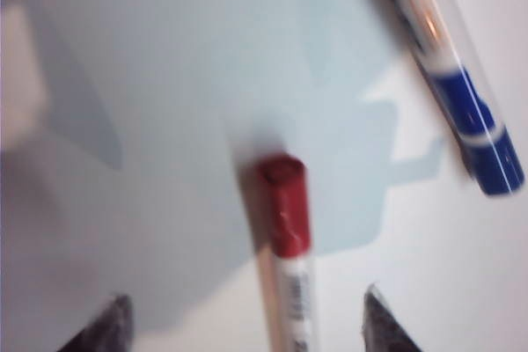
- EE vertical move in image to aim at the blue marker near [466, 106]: up
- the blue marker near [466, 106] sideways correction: right by 66 millimetres
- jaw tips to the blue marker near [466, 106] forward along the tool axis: 55 millimetres
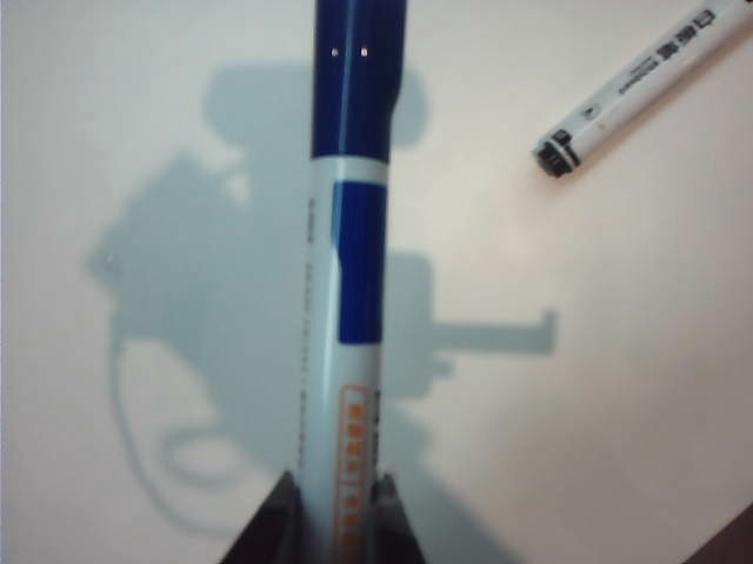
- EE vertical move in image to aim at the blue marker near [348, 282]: up
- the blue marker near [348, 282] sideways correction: right by 3 millimetres
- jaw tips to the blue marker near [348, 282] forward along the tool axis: 7 millimetres
